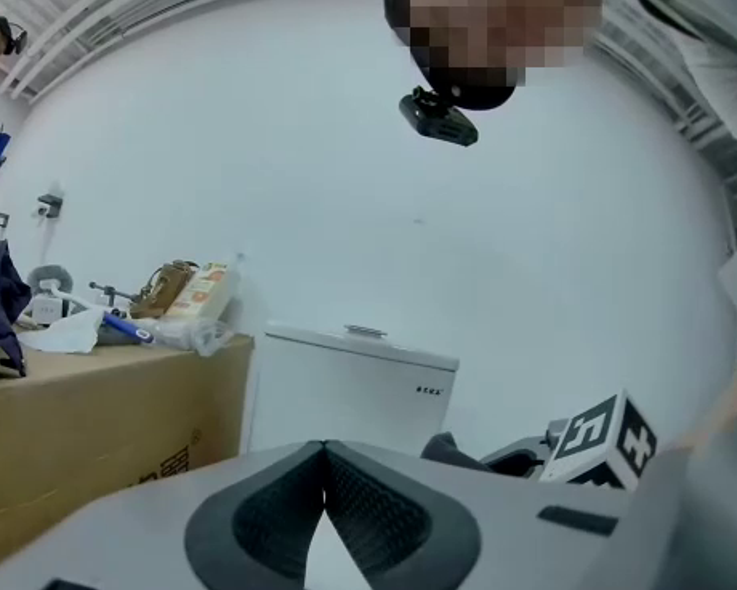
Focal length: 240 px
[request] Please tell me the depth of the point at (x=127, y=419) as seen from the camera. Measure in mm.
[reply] 184 millimetres or so.
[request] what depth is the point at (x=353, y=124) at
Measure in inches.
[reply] The camera is 27.1 inches from the point at (x=353, y=124).
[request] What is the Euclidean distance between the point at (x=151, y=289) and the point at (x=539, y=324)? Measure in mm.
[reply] approx 1007 millimetres
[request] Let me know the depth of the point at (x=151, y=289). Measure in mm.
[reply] It's 403 millimetres away.
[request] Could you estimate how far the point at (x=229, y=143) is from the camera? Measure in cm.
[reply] Close to 66.5 centimetres.
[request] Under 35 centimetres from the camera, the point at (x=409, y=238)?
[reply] no
